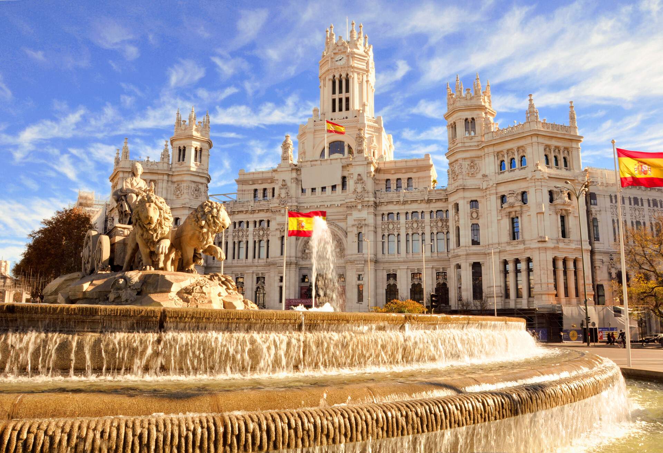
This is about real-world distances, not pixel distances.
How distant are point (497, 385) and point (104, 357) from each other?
6774 mm

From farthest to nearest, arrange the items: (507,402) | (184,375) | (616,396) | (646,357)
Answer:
(646,357) → (616,396) → (184,375) → (507,402)

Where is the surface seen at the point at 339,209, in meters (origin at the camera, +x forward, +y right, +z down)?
(67.62, 1.13, -2.43)

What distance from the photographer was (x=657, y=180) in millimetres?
19516

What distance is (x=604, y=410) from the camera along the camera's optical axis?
32.0 ft

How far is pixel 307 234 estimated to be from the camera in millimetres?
41750

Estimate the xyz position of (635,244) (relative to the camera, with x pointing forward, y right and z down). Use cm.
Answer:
(4722, 2957, 177)

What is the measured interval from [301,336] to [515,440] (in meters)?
4.37

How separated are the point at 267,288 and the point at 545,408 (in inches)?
2454

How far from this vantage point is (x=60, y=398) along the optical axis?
527cm

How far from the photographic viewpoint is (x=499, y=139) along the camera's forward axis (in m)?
58.2

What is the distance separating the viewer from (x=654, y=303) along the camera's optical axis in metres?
41.2

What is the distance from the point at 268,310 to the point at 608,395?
7297 millimetres

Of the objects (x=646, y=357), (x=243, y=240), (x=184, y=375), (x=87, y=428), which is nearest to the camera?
(x=87, y=428)

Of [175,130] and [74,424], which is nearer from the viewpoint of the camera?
[74,424]

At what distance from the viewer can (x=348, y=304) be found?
62750 millimetres

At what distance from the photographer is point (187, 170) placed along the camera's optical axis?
71.2 meters

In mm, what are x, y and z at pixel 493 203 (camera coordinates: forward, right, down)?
(58125, 19431, -2794)

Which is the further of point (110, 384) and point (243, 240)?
point (243, 240)

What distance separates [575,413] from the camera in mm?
8664

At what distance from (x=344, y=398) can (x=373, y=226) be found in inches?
2348

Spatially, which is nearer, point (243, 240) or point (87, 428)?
point (87, 428)

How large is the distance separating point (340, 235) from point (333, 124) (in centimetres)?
1512
